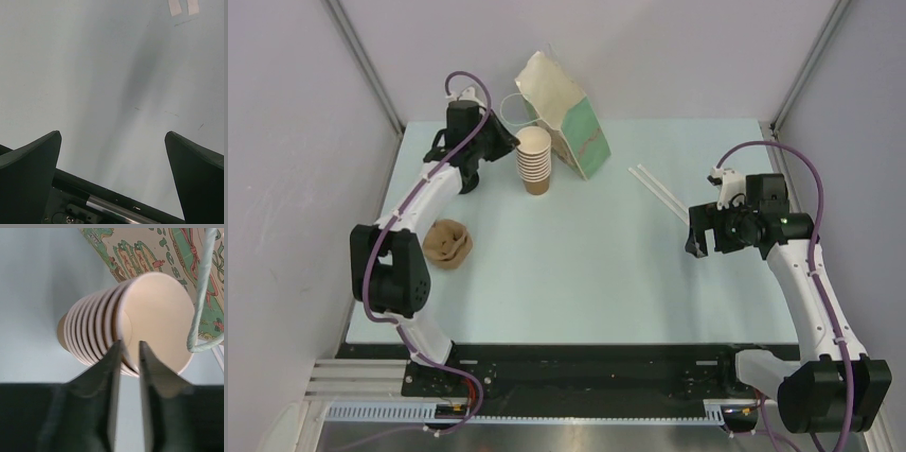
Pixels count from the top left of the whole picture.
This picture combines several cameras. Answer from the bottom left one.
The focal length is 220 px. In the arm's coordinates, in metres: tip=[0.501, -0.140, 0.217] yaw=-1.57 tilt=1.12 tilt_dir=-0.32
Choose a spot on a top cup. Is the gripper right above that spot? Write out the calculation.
Top cup: pixel (152, 318)
Spot straight below the gripper: (55, 349)
Gap right in the picture ≈ 0.058 m
Gap up in the picture ≈ 0.029 m
Picture right, in the arm's axes = (cos(yaw), sin(yaw)) = (cos(-1.57), sin(-1.57)) = (0.001, -1.000)
Picture up, in the arm's axes = (-sin(yaw), cos(yaw)) = (1.000, 0.001)
Move = gap right * picture right + gap up * picture up = 0.058 * (0.001, -1.000) + 0.029 * (1.000, 0.001) = (0.029, -0.058) m
Goal = tip + move = (0.501, -0.140) + (0.029, -0.058) = (0.530, -0.198) m
Distance to move = sqrt(0.029^2 + (-0.058)^2) = 0.065 m
Lined up (within 0.02 m)? 0.065 >= 0.02, so no
